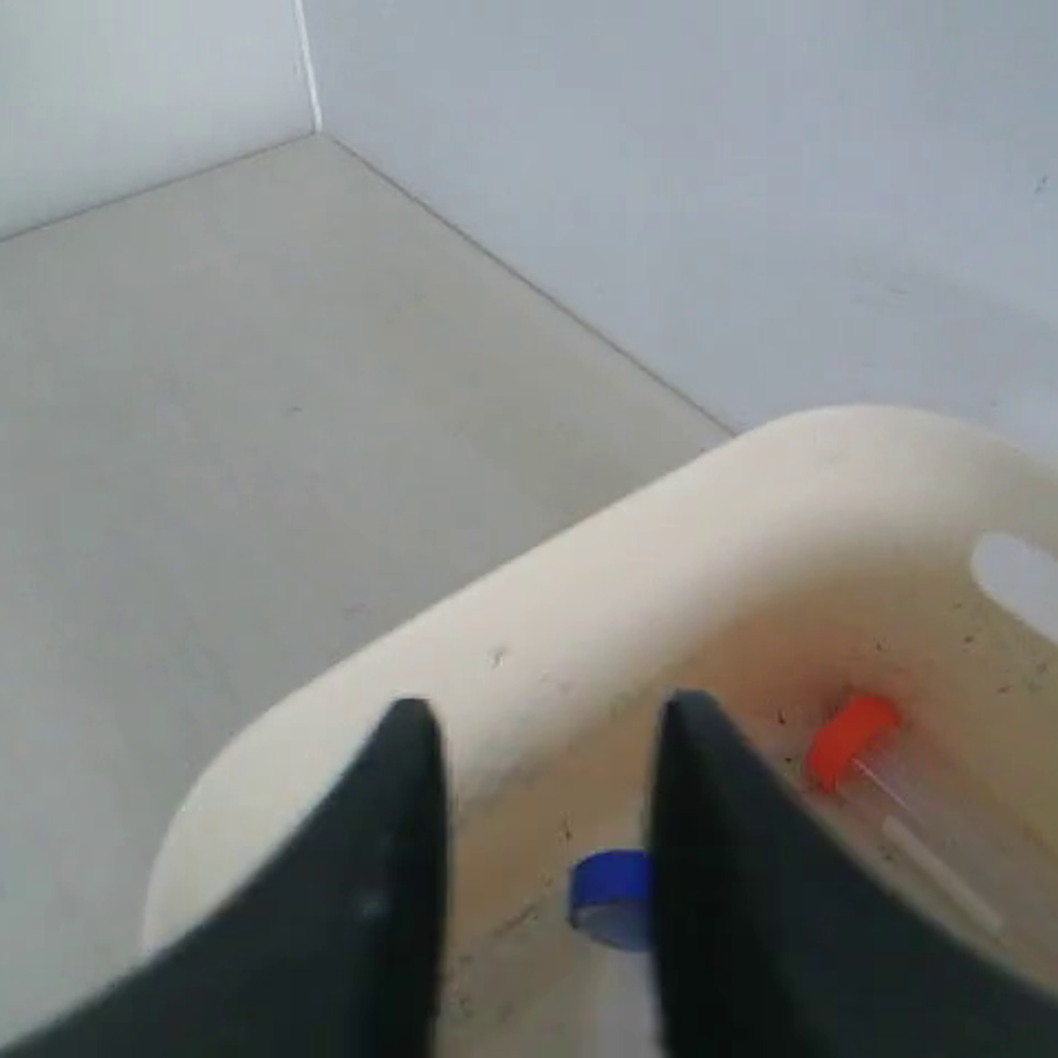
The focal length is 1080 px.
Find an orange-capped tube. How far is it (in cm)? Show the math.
Pixel: (900, 787)
Endpoints: (933, 887), (1000, 815)
Size in pixels = √((1000 - 933)² + (887 - 815)²) = 98 px
Physical size ≈ 3.2 cm
Depth = focal length × physical size / size in pixels = 1080 × 3.2 / 98 = 35.3 cm
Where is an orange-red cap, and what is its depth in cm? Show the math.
Pixel: (867, 717)
Endpoints: (810, 773), (886, 700)
Size in pixels = √((886 - 810)² + (773 - 700)²) = 105 px
Physical size ≈ 3.7 cm
Depth = focal length × physical size / size in pixels = 1080 × 3.7 / 105 = 38.1 cm
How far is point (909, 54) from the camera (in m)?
0.347
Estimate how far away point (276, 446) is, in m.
0.502
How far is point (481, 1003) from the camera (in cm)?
32.3
